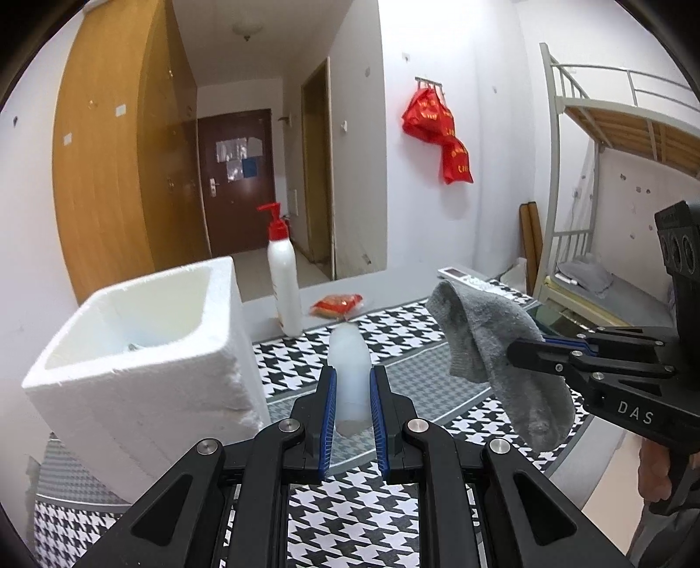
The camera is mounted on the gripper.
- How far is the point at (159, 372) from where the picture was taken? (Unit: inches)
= 4.0
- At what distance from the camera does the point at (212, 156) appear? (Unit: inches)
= 114.0
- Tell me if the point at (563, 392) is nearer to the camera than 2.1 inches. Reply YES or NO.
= NO
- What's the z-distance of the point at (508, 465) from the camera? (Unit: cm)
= 5.6
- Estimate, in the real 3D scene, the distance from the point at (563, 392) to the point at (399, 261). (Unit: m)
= 1.485
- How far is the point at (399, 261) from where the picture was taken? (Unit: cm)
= 157.0
